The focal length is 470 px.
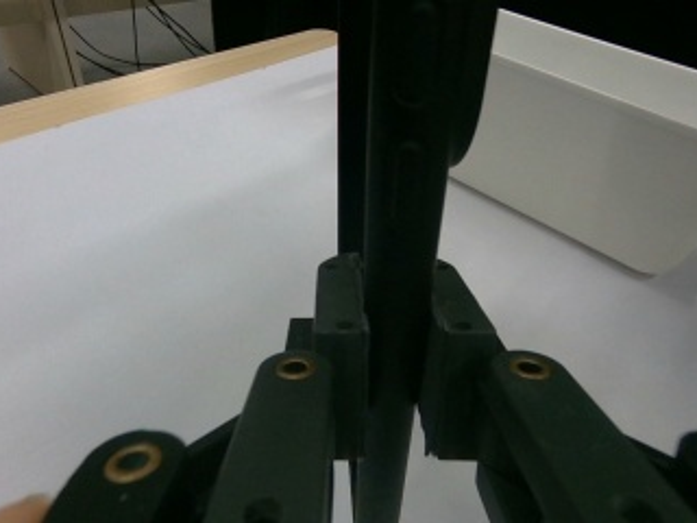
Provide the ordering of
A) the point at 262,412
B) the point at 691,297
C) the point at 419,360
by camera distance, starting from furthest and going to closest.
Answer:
the point at 691,297
the point at 419,360
the point at 262,412

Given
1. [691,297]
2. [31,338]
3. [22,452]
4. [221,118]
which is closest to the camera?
[22,452]

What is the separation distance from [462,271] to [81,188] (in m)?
0.236

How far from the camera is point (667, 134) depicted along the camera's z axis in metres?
0.241

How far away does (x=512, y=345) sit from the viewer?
240mm

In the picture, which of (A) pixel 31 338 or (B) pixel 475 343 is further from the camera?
(A) pixel 31 338

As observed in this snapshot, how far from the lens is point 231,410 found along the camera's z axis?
0.633ft

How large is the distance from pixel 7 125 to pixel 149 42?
1.634m

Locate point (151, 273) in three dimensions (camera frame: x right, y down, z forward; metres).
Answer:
(-0.102, 0.006, 0.243)

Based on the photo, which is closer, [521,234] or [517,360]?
[517,360]

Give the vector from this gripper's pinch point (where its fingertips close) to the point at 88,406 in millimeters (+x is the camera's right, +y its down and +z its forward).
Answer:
(-113, 51, 73)

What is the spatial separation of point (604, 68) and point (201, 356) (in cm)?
32.2

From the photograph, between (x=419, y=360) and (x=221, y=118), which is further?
(x=221, y=118)

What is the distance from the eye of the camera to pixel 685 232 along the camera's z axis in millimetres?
263

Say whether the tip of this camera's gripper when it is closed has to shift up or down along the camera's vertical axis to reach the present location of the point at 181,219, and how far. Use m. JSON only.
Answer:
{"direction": "up", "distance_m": 0.032}

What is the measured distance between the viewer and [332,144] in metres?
0.367

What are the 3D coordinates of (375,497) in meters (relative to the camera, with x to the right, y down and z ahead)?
(0.006, 0.051, 0.101)

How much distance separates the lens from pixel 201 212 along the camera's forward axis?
284mm

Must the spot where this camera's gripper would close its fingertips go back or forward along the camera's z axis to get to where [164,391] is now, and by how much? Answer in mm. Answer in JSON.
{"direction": "forward", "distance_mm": 83}

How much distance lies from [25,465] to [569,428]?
18.7 centimetres

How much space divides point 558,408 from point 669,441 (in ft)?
0.651

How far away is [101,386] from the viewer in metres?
0.192

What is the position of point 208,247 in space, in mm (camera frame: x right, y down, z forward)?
(-78, -8, 262)

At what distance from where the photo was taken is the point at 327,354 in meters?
0.076

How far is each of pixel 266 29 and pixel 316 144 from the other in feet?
4.001

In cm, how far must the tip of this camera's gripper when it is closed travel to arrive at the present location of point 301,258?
15.8

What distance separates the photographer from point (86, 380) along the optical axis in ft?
0.635
